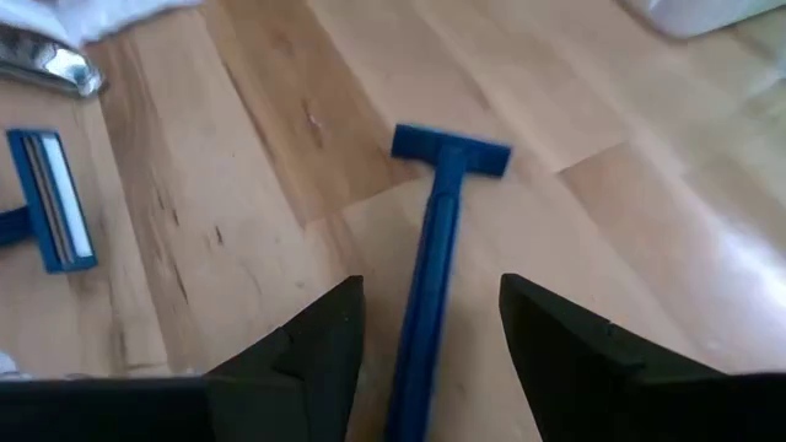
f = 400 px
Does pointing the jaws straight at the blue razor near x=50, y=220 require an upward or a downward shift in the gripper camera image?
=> Up.
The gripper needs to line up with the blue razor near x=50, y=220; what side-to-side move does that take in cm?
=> Left: 10.2 centimeters.
